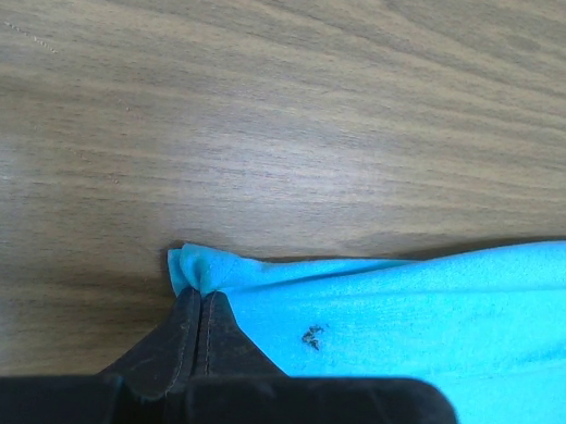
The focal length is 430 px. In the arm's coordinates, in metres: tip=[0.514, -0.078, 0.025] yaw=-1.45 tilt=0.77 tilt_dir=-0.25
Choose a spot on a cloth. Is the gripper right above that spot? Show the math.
Cloth: pixel (471, 324)
Where the gripper would land: (201, 294)
Gap right in the image ≈ 0.129 m
Gap up in the image ≈ -0.027 m
Image right, in the arm's axes = (cos(yaw), sin(yaw)) = (cos(-1.45), sin(-1.45)) = (0.121, -0.993)
Image up, in the arm's axes = (-sin(yaw), cos(yaw)) = (0.993, 0.121)
Move = gap right × image right + gap up × image up = 0.129 × (0.121, -0.993) + (-0.027) × (0.993, 0.121) = (-0.011, -0.131) m
Target = tip + move = (0.514, -0.078) + (-0.011, -0.131) = (0.503, -0.209) m
Distance to move = √((-0.011)² + (-0.131)²) = 0.131 m
Lined up (within 0.02 m)? 0.131 ≥ 0.02, so no
